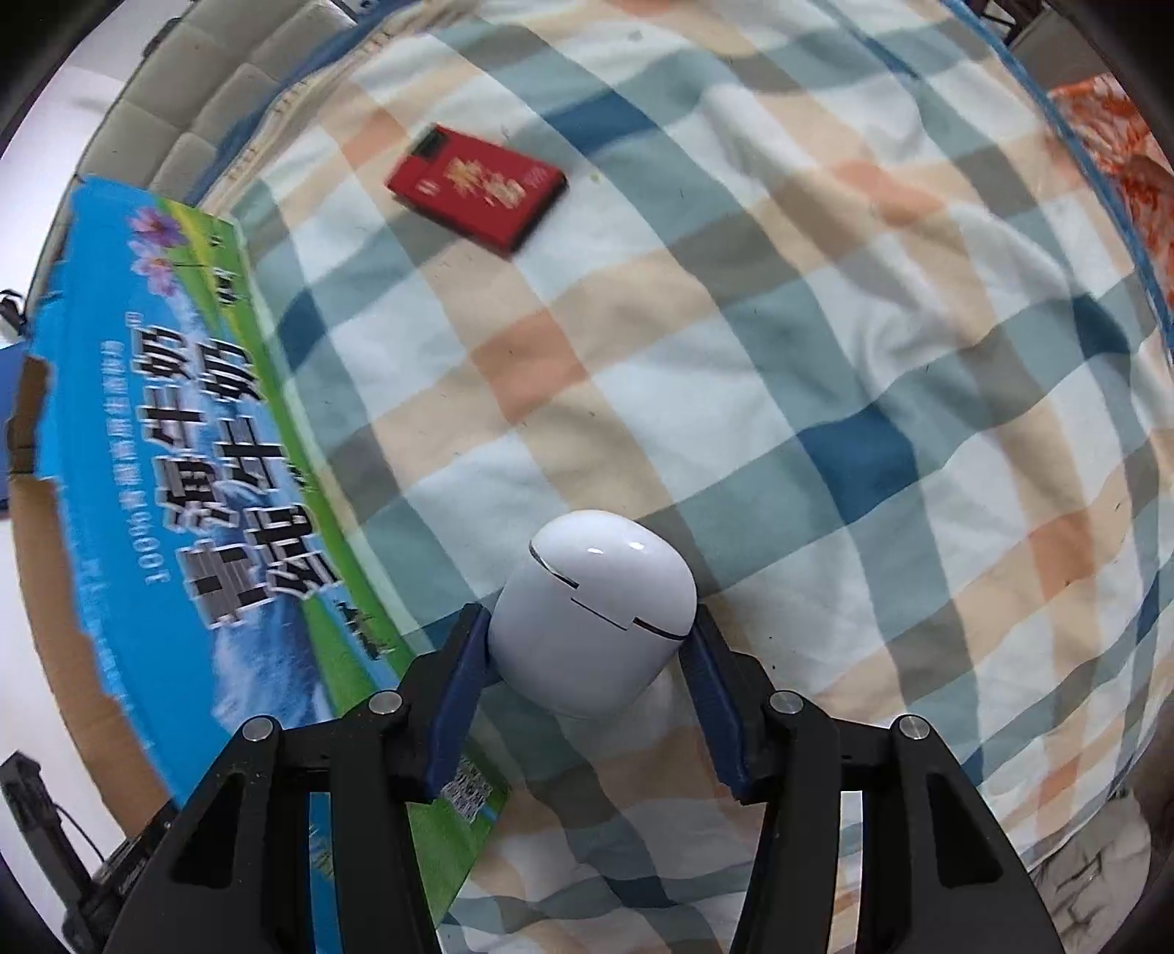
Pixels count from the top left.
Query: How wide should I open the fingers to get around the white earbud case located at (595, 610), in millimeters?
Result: 46 mm
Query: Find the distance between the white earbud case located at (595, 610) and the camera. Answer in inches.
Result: 4.0 in
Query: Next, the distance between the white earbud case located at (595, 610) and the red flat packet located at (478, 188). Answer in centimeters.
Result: 14.9 cm
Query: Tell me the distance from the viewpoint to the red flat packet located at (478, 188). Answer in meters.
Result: 0.134 m
